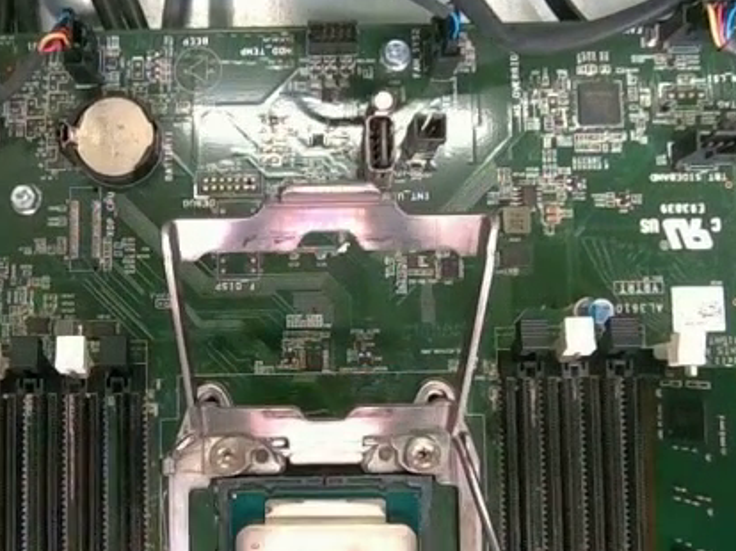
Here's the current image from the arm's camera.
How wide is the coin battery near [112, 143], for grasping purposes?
0.8 inches
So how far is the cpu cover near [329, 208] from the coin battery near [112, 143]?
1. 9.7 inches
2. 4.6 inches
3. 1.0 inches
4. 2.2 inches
4.
